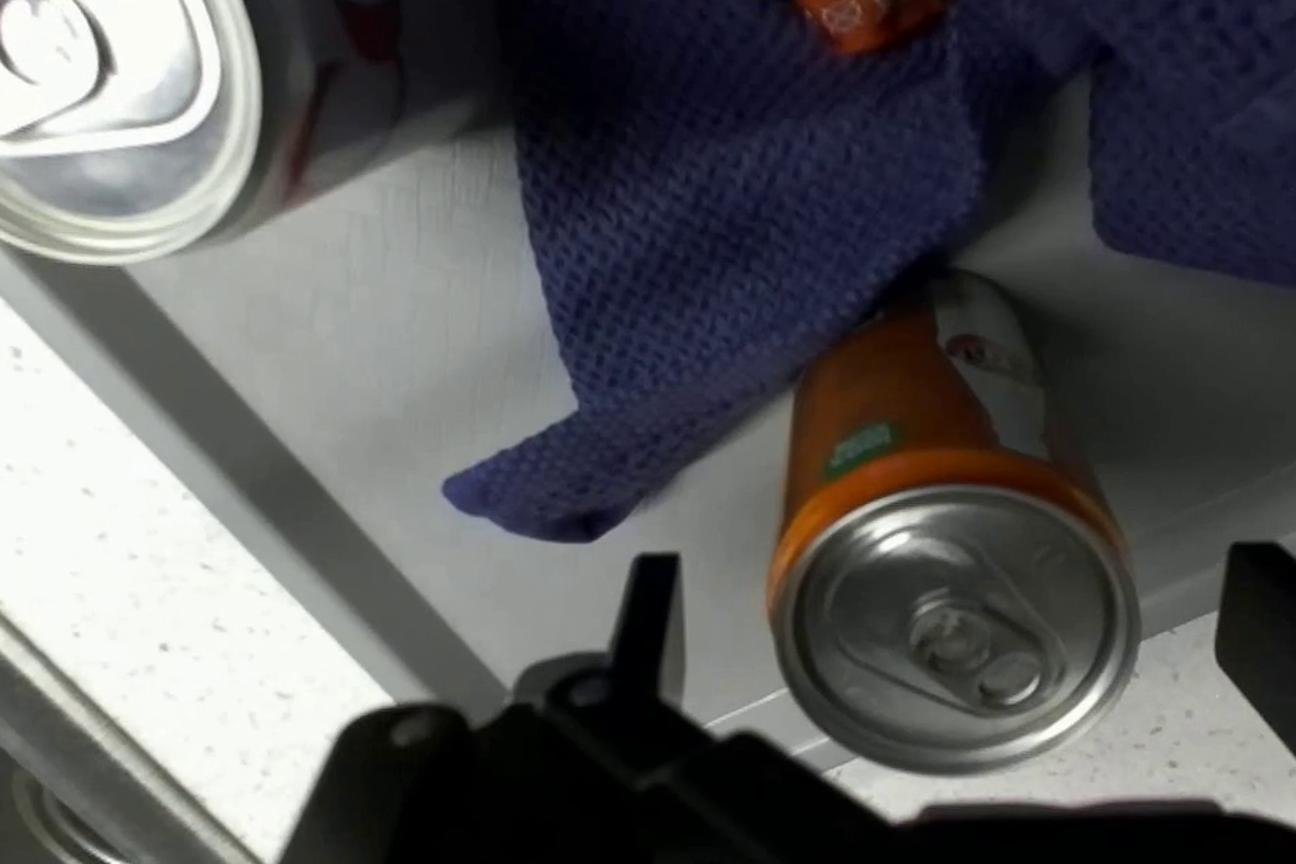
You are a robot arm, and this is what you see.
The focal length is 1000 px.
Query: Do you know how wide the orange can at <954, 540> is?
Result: approximately 5.2 cm
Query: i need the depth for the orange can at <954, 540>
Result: approximately 14.5 cm
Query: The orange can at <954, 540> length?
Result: approximately 8.2 cm
